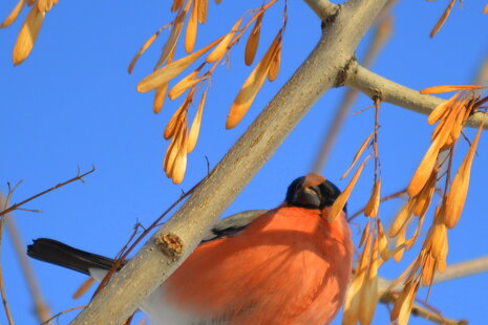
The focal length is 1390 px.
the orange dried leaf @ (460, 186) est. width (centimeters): 0.7
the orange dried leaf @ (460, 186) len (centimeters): 4.1
